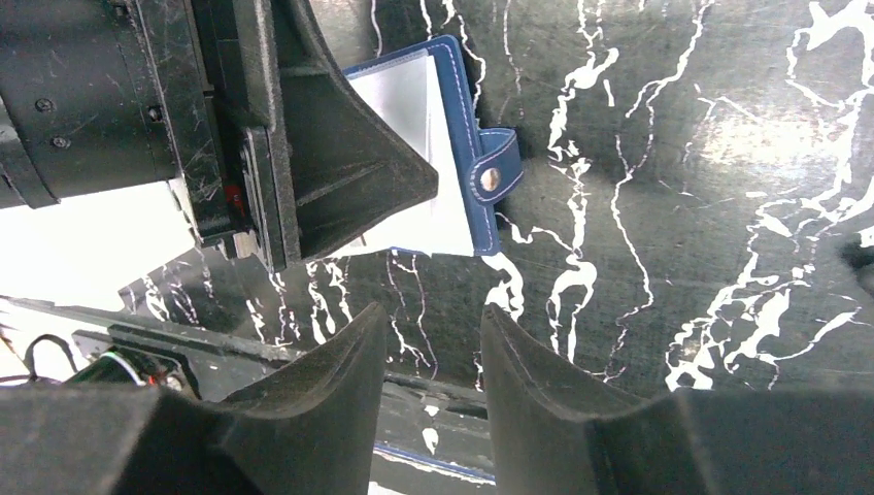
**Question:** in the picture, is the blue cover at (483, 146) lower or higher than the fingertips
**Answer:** In the picture, the blue cover at (483, 146) appears higher than the fingertips.

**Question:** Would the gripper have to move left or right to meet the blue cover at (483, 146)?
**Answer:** For the blue cover, it's right.

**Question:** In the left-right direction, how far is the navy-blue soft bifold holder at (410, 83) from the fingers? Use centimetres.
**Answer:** I'd say 1.0 centimetres to the left.

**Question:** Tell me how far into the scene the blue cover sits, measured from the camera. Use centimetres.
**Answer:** Close to 21.9 centimetres.

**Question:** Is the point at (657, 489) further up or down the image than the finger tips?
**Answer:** The point at (657, 489) is further down in the image.

